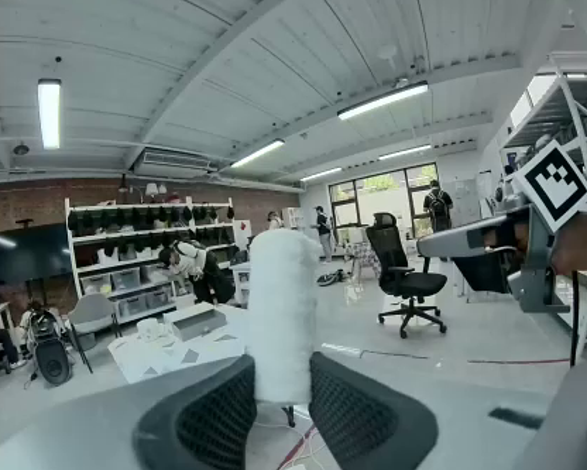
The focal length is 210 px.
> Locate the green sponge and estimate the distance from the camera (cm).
not found
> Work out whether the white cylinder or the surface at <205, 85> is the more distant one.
the surface at <205, 85>
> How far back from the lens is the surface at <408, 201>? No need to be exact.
about 500 centimeters
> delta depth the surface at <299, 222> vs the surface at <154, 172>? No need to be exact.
about 257 centimeters
